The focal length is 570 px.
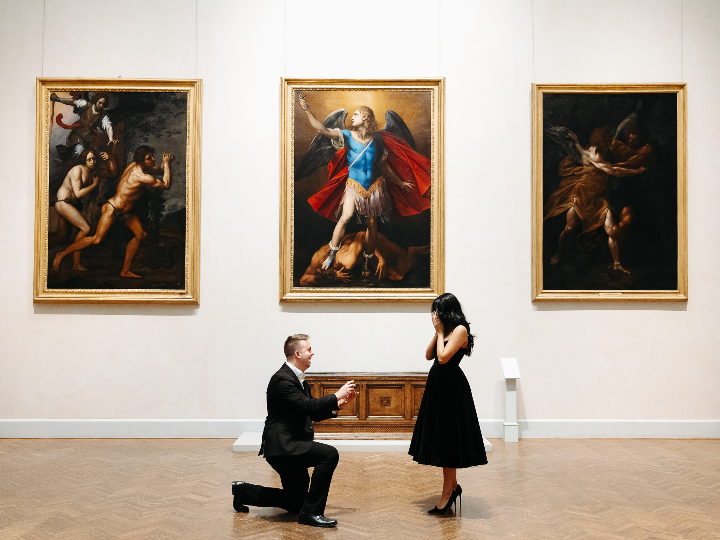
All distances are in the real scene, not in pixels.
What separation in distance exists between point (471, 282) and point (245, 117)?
4353 millimetres

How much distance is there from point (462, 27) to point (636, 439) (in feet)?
22.5

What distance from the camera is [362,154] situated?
8.92 meters

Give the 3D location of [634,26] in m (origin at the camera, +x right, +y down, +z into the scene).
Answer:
(4.30, -3.82, 9.07)

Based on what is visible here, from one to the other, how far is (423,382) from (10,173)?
710 centimetres

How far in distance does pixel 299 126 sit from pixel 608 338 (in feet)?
19.0

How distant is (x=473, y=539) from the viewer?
4.77m

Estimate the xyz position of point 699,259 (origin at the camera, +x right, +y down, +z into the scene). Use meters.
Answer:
(5.27, -0.16, 8.98)

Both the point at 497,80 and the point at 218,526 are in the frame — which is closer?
the point at 218,526

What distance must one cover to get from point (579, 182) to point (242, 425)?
6.37 m

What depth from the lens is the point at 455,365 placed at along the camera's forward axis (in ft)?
17.5

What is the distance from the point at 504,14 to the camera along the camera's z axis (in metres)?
9.06

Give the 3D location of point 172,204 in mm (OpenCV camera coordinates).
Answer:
(-2905, -1018, 8839)

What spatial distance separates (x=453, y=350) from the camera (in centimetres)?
520

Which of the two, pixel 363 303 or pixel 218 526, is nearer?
pixel 218 526

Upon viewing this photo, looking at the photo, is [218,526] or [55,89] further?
[55,89]

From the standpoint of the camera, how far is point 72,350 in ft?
28.7

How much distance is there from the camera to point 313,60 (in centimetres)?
900

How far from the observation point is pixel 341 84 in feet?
29.3

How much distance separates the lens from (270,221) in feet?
29.2

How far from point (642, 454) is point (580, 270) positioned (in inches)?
108
